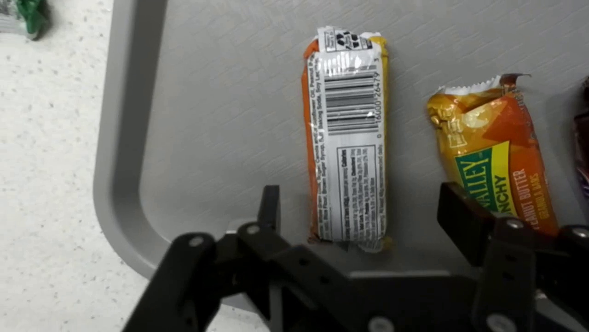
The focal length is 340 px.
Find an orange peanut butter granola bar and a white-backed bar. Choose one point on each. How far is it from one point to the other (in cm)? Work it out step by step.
Orange peanut butter granola bar: pixel (497, 157), depth: about 16.2 cm
White-backed bar: pixel (347, 147), depth: about 16.5 cm
Difference in the image plane: about 7.2 cm
Depth difference = 16.5 - 16.2 = 0.3 cm
Straight-line distance = sqrt(difference in the image plane^2 + depth difference^2) = sqrt(7.2^2 + 0.3^2) = 7.2 cm
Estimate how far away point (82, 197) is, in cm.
21.6
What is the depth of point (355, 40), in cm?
16.2
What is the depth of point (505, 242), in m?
0.100
